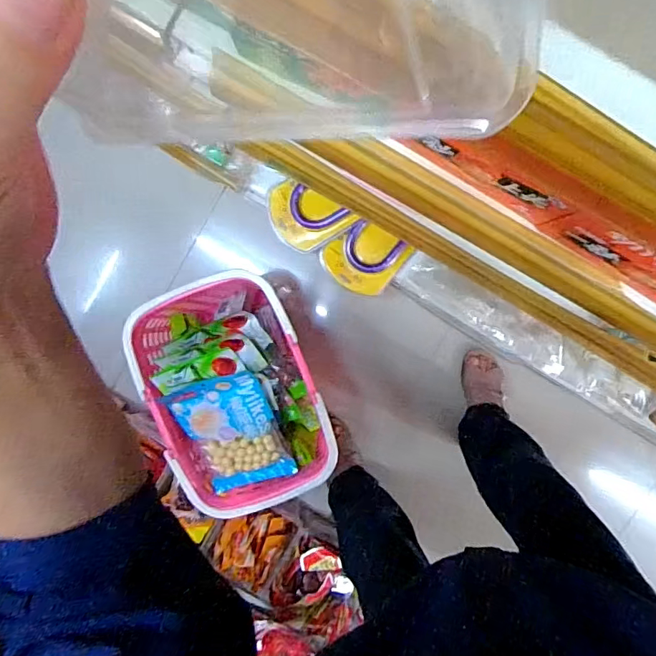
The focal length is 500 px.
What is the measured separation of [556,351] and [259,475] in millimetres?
609

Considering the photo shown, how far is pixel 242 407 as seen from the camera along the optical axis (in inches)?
35.85

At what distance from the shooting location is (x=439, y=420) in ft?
3.684

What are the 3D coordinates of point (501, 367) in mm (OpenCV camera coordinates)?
(386, 88, 1109)

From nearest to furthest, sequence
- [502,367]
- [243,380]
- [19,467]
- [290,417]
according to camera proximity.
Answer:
[19,467]
[243,380]
[290,417]
[502,367]

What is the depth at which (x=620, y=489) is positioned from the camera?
1.244m

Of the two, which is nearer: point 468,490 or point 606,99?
point 606,99

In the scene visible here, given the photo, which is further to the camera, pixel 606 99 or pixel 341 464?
pixel 341 464

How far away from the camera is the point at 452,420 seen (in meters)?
1.121

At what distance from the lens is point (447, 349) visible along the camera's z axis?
3.752 ft

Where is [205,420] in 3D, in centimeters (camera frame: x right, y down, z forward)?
(-22.7, 17.2, 92.3)

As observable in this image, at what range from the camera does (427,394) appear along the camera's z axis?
1.134 meters

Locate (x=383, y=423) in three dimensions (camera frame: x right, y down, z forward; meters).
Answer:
(0.126, 0.217, 1.130)

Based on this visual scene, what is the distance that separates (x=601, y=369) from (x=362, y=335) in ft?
1.689

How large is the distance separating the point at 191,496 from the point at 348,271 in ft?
1.766

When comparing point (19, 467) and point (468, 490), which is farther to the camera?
point (468, 490)

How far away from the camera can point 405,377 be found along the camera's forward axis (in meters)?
1.145

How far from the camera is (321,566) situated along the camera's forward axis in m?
1.026

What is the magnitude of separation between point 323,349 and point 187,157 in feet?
1.738

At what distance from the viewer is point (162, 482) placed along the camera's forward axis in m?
1.056

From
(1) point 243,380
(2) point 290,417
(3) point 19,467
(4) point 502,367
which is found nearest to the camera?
(3) point 19,467

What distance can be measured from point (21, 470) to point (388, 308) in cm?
103.8

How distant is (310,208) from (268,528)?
0.662m
